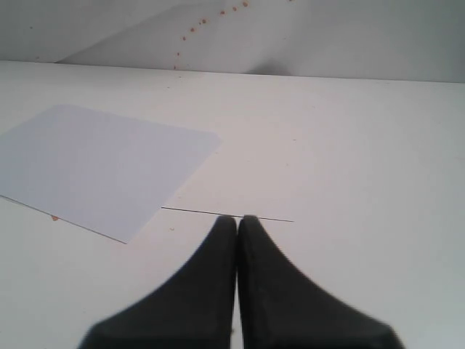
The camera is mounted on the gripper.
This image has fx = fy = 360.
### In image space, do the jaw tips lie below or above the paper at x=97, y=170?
Below.

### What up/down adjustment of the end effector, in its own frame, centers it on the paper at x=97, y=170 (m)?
Down by 0.094 metres.

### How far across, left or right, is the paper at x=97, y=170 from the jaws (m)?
Left by 0.163 metres.

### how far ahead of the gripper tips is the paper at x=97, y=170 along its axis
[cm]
31.1 centimetres.

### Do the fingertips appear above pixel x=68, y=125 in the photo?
No.

